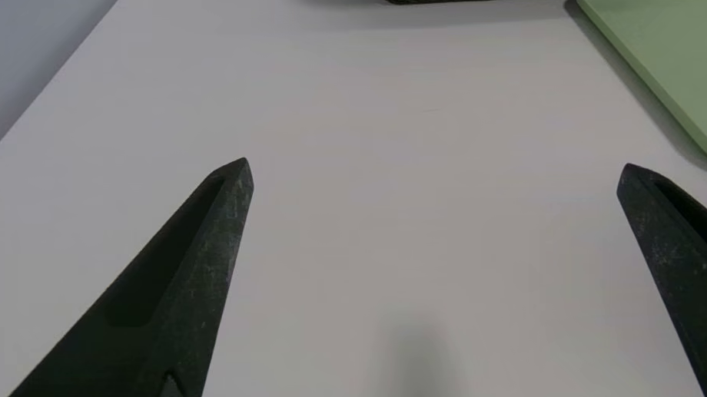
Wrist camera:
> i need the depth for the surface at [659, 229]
9.9 centimeters.
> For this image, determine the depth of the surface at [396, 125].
31.2 centimeters.
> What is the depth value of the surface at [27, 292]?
24.0 centimeters.
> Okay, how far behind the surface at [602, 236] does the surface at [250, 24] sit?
20.4 centimeters.
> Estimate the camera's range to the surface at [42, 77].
39.9 centimeters.
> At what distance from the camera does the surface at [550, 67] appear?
34.8 centimeters.
